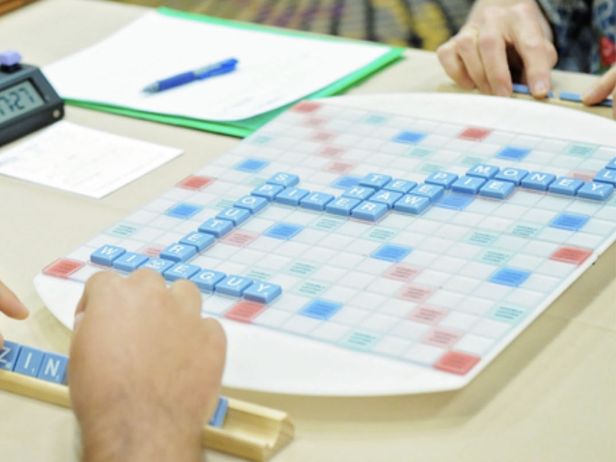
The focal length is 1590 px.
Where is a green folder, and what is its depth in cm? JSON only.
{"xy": [264, 117], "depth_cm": 129.7}
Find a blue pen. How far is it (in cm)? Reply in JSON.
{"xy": [192, 76], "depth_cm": 139.0}
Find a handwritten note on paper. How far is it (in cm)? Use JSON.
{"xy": [201, 48], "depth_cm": 146.8}
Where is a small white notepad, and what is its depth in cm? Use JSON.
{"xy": [80, 159], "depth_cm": 126.8}
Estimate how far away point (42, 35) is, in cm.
154.6
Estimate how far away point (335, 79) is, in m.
1.359
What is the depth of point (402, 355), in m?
0.958
